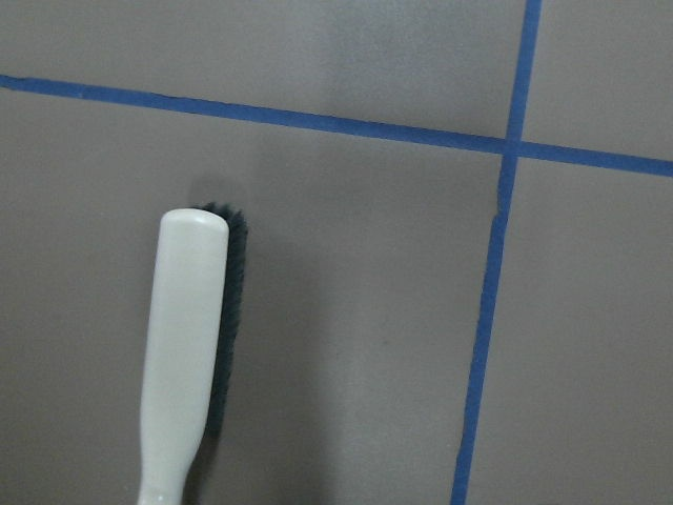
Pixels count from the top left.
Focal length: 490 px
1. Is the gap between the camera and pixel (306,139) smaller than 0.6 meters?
Yes.
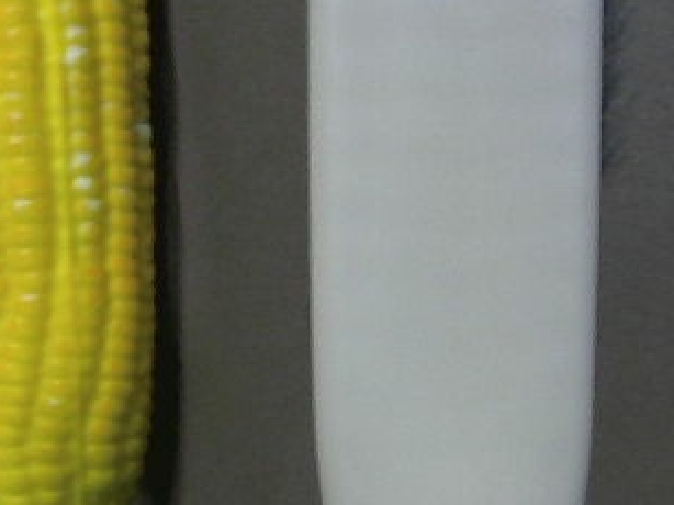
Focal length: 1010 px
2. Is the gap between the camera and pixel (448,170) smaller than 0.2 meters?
Yes.
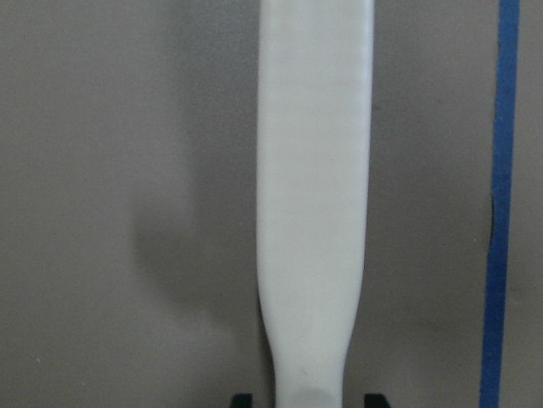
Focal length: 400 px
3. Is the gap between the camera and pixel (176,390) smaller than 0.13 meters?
No.
